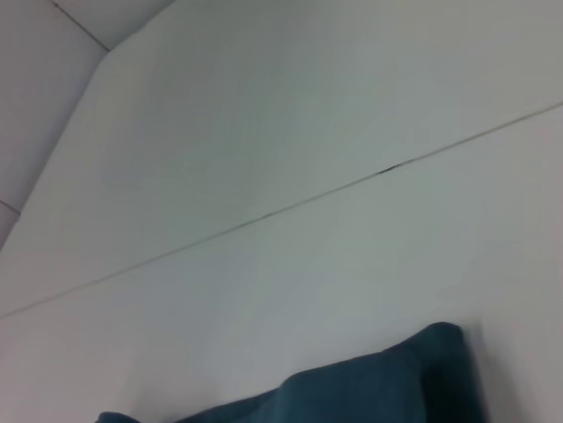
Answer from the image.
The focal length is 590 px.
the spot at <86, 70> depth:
113.2 cm
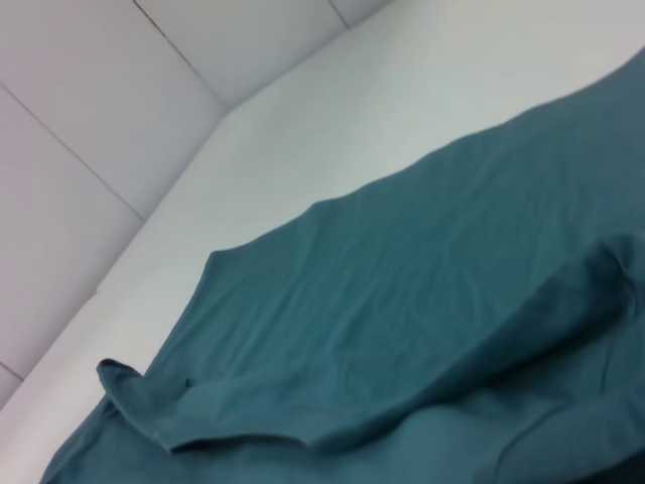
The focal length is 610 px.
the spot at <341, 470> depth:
35.4 cm
